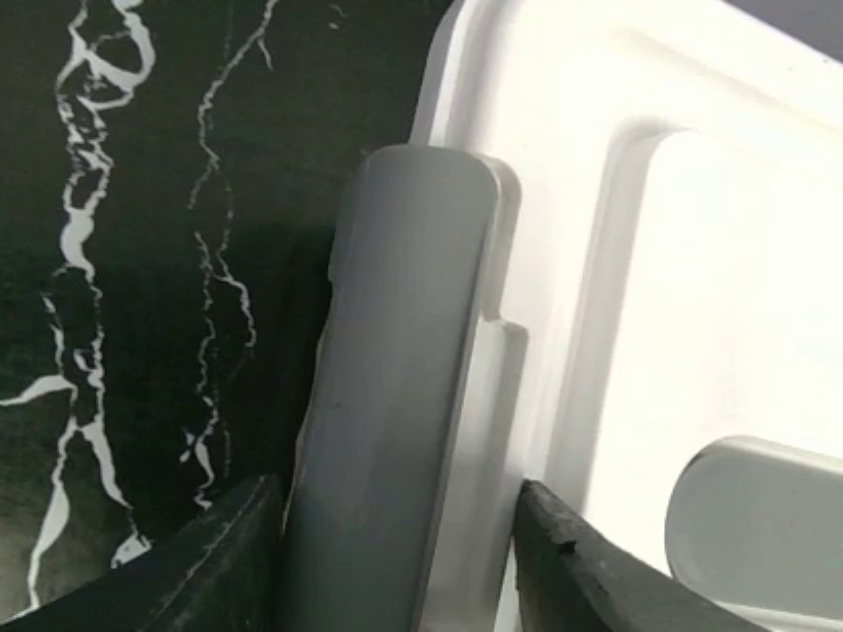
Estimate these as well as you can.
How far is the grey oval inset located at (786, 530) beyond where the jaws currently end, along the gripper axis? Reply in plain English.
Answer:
Approx. 0.6 cm.
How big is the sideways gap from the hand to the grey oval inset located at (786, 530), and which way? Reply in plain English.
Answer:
Maybe 8.3 cm right.
